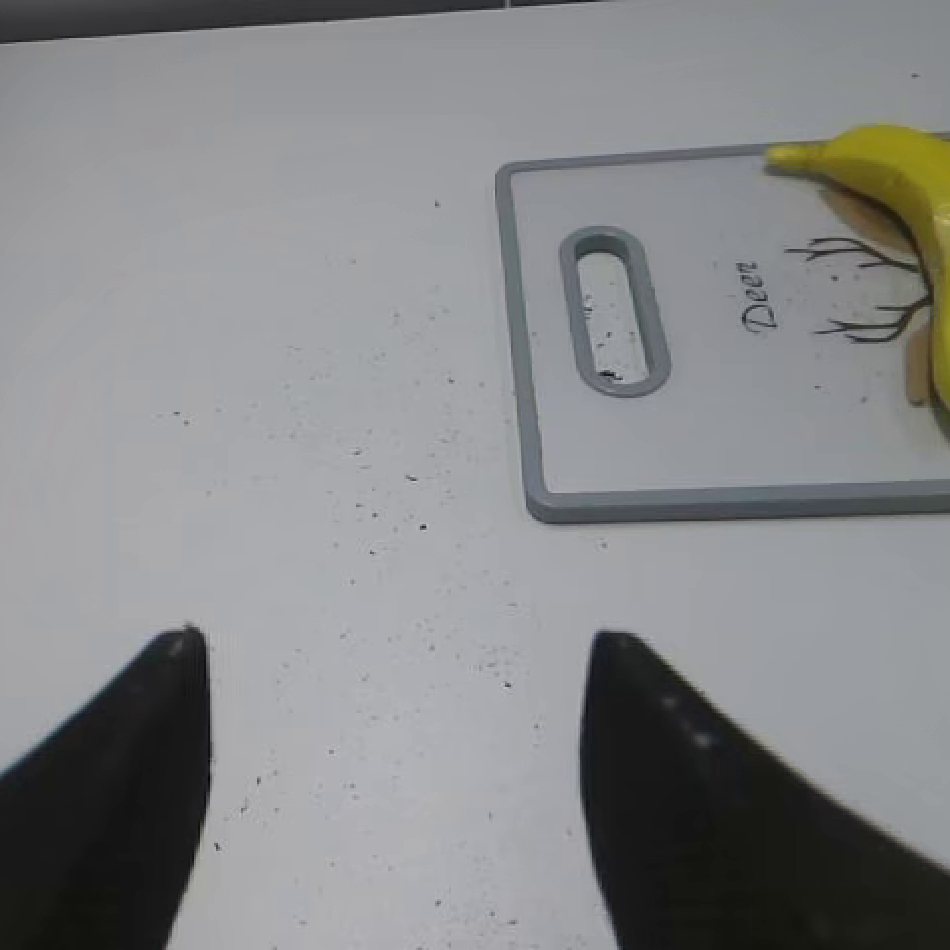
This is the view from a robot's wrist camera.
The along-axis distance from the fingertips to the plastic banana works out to 36.0 cm.
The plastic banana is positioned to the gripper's right.
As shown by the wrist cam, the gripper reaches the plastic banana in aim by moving up.
